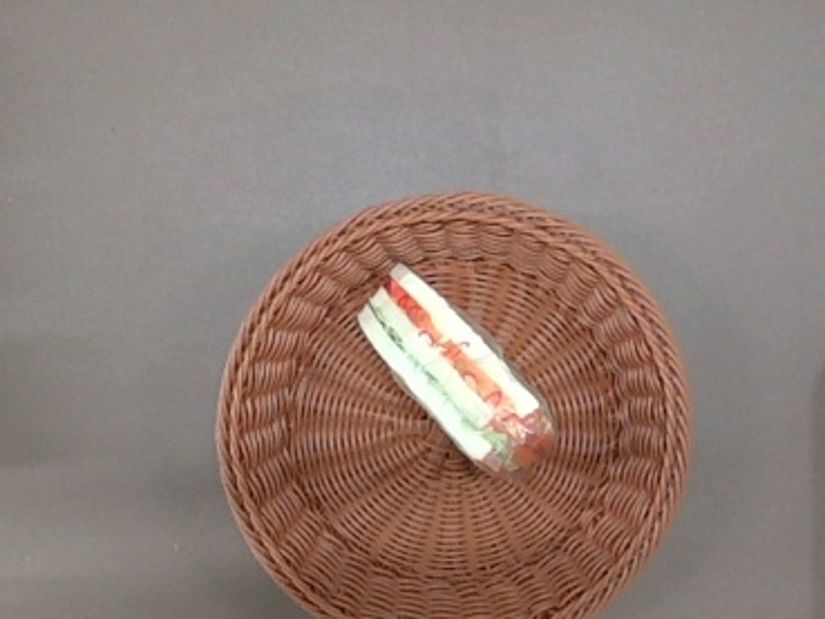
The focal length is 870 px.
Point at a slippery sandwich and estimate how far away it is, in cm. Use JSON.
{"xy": [457, 369], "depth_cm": 48.5}
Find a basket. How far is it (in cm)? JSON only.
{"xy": [302, 535], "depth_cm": 57.6}
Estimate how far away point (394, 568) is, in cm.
59.4
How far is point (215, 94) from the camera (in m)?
0.557
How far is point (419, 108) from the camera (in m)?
0.560
